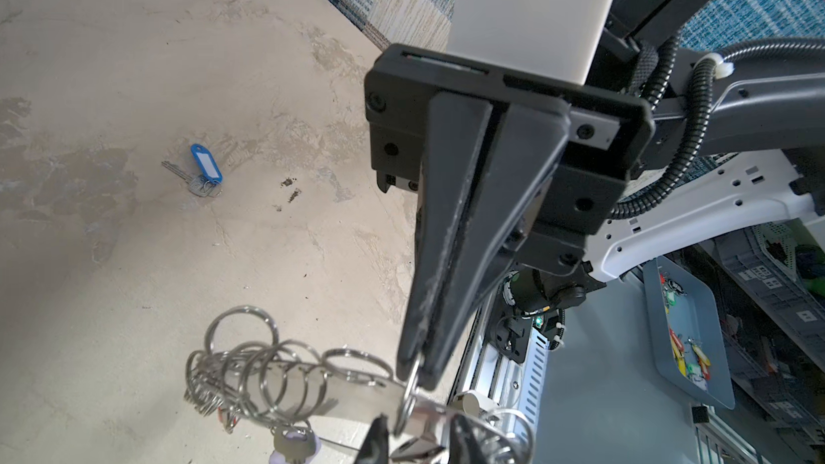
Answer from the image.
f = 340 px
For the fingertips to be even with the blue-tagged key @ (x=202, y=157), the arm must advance 31 centimeters.
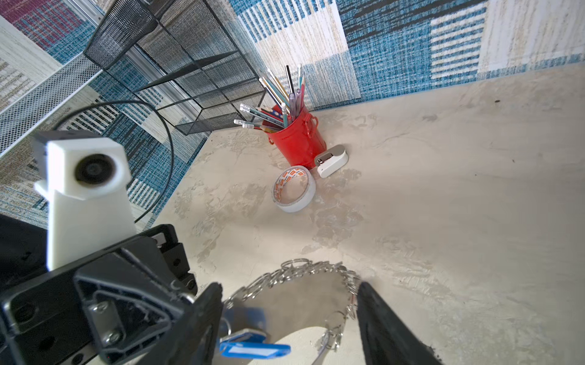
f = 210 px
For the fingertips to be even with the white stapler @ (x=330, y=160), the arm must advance 31 centimeters.
